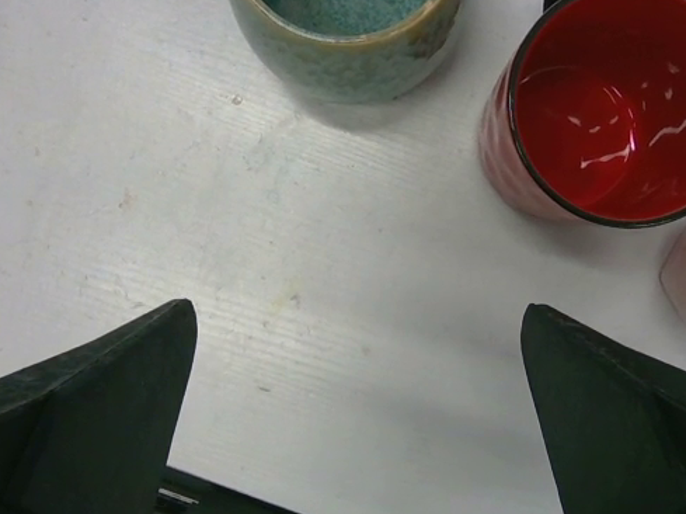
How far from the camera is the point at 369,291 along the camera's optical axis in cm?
28.3

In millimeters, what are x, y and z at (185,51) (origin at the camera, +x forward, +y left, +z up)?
(284, 80, 106)

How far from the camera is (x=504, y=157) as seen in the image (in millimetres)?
212

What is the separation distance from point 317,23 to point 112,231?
0.489ft

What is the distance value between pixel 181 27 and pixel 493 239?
0.19 metres

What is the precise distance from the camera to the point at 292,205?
0.930 feet

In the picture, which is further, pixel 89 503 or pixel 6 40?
pixel 6 40

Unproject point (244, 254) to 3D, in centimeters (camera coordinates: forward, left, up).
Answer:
(28.7, 5.0, 0.1)

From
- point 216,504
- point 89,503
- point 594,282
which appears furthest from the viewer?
point 216,504

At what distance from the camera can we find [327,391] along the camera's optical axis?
287mm

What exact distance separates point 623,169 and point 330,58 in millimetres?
156

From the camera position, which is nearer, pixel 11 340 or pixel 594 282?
pixel 594 282

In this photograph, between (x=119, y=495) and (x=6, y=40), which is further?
(x=6, y=40)

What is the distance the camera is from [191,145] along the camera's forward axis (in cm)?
28.6

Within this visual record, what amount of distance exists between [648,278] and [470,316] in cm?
9.2

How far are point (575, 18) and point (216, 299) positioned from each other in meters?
0.21

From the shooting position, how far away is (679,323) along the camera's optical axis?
272 mm

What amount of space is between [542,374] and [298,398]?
17.9cm

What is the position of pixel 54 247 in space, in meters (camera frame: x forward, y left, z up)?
(0.294, 0.151, 0.005)

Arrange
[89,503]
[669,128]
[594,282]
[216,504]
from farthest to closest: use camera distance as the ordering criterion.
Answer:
1. [216,504]
2. [594,282]
3. [669,128]
4. [89,503]

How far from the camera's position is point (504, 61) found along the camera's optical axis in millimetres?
272

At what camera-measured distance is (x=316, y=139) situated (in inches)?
11.06

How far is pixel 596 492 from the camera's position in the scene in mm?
100
